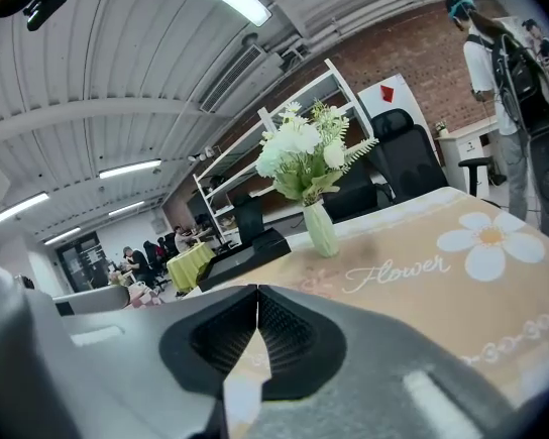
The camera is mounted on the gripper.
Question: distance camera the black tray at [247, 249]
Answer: 62.7 centimetres

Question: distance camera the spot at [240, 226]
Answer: 191.4 centimetres

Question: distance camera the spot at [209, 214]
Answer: 356.7 centimetres

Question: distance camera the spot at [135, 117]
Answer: 145.4 centimetres

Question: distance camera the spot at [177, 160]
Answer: 345.0 centimetres

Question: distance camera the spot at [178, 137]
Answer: 263.2 centimetres

